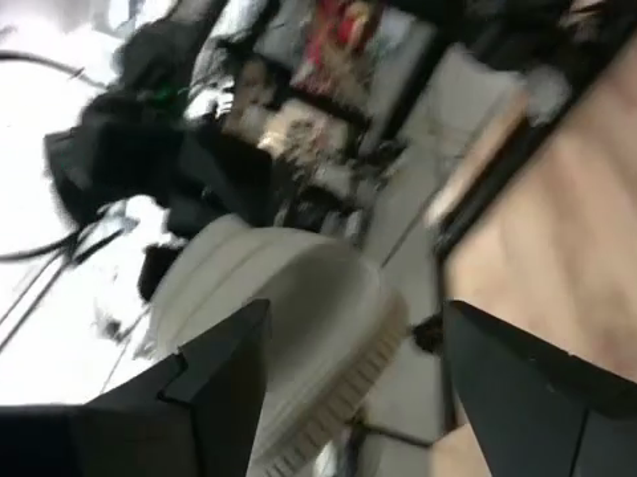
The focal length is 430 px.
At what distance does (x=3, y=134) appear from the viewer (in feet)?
9.396

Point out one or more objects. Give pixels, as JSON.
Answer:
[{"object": "held slide", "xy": [276, 312]}]

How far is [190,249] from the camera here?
9.20 inches

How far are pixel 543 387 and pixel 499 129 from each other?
2.343ft

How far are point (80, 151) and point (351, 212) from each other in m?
4.724

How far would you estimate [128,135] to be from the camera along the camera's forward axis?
0.265 meters

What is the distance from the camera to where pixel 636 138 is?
0.431 metres

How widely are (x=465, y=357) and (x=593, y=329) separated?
0.389 m

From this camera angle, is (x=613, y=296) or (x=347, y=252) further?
(x=613, y=296)

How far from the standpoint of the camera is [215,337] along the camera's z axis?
80 mm

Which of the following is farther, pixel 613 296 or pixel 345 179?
pixel 345 179

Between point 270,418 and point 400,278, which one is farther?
point 400,278

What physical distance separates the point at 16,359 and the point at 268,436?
3743 millimetres

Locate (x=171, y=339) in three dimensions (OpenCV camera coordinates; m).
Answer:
(-0.067, 0.047, 0.197)

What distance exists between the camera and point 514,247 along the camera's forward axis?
575 mm

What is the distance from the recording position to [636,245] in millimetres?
387

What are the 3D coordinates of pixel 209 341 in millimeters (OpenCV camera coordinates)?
(-20, 19, 78)

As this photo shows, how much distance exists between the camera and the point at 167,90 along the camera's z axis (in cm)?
34.8
